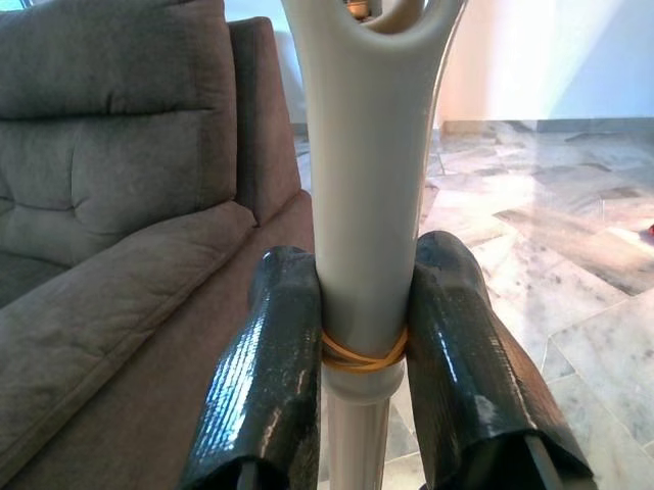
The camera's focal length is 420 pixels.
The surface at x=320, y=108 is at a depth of 6.7 cm.
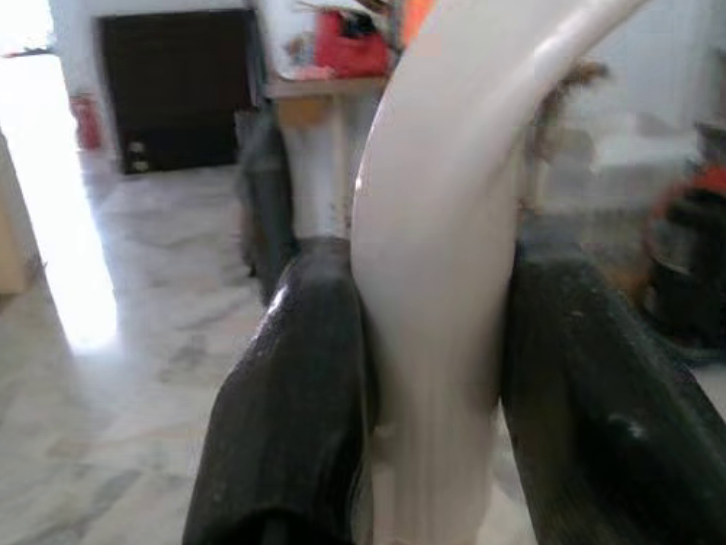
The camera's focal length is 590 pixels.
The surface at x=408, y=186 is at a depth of 6.8 cm.
